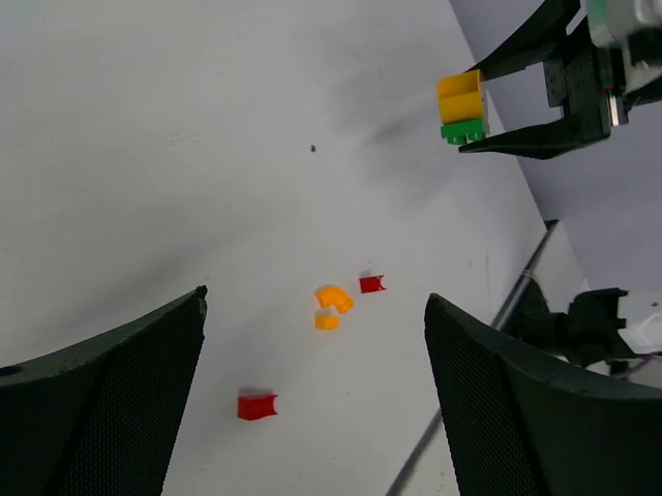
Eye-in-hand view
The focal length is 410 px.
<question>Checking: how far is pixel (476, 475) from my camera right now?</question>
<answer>I'd estimate 9.6 cm.</answer>
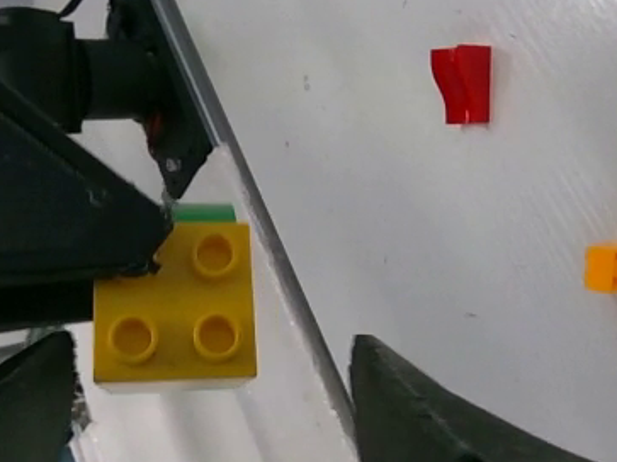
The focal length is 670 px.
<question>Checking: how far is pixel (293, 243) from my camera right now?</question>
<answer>I'd estimate 42.2 cm.</answer>
